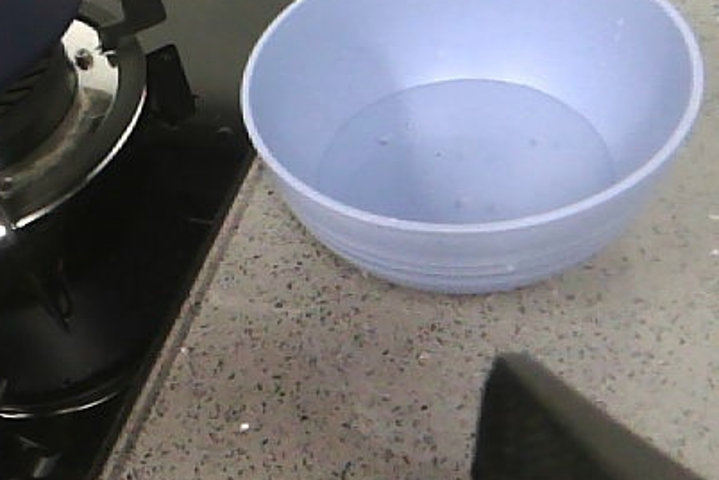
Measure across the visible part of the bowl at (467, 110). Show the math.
Real span ≈ 13.8 cm
Edges: (244, 116), (696, 116)
Span in the image = 696 - 244 = 452 px
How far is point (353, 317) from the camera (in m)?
0.323
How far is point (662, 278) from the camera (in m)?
0.309
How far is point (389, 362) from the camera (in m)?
0.307
